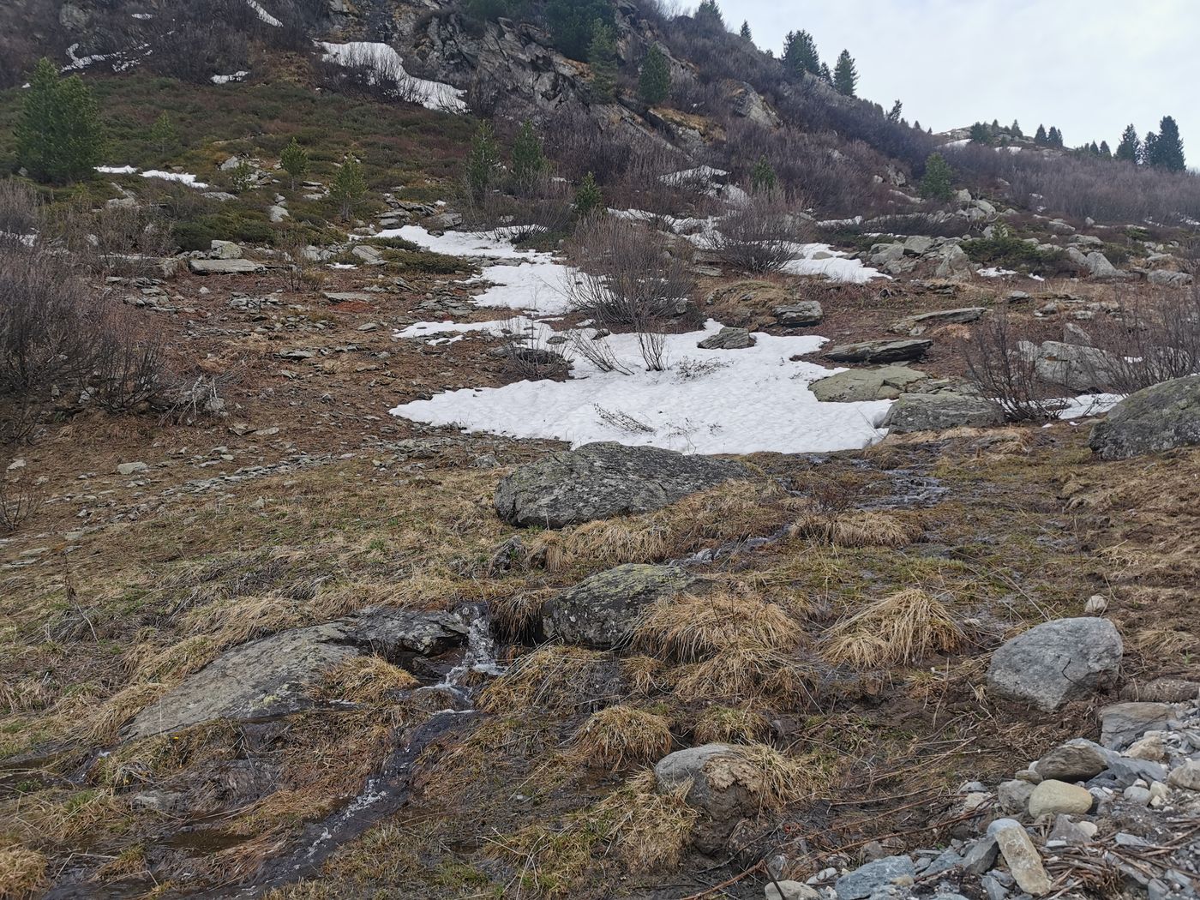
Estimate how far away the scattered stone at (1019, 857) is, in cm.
180.5
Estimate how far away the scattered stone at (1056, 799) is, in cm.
199.4
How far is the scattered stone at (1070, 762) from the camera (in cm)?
215.0
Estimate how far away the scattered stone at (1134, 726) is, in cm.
238.1
